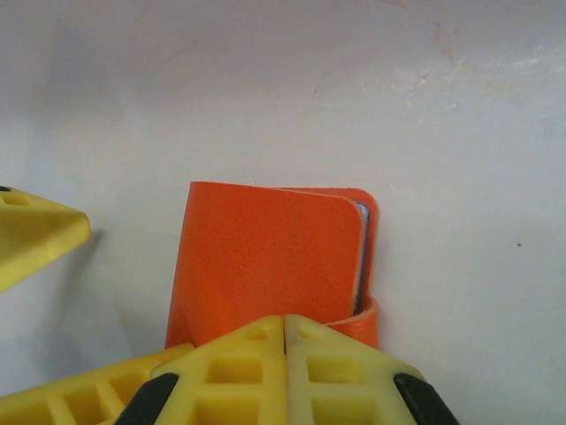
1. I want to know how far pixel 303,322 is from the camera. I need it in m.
The camera is 0.087 m from pixel 303,322.
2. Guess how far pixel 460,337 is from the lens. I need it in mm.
It's 80 mm away.
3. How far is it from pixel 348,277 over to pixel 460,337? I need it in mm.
About 29 mm, straight-line.
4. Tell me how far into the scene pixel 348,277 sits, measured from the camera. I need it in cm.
About 8.7 cm from the camera.
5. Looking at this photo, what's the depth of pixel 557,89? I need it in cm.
Approximately 7.6 cm.
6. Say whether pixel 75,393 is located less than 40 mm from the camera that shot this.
No
